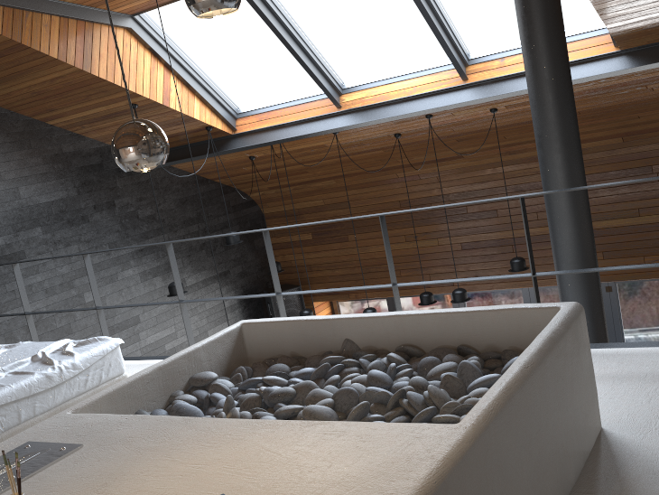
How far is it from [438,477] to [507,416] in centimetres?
53

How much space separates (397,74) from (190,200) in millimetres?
3507

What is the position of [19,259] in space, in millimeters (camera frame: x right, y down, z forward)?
(-3012, 118, 7704)

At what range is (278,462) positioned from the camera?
7.65 ft

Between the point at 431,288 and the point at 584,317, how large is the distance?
6.82 metres

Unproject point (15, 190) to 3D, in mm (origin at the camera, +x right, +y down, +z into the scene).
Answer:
(-3059, -559, 7752)

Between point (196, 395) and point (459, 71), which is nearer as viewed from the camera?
point (196, 395)

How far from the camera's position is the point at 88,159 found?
8.59m

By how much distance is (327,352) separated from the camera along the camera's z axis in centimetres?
402

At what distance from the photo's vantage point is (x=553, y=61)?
5145 millimetres

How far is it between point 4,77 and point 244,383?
457cm

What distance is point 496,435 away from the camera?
242 centimetres

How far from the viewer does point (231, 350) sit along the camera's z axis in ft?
13.8

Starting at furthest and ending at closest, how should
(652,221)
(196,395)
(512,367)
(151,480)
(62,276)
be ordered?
(652,221)
(62,276)
(196,395)
(512,367)
(151,480)

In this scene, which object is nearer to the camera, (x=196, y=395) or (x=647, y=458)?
(x=647, y=458)

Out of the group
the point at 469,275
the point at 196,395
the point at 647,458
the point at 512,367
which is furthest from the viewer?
the point at 469,275

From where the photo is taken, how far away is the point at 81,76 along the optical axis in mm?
6967

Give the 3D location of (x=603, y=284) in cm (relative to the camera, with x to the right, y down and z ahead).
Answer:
(326, 45, 962)

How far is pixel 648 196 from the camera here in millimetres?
8723

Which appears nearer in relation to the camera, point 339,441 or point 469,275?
point 339,441

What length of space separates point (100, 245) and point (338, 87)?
10.1 ft

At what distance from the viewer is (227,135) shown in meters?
8.56

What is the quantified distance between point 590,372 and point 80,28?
5296mm
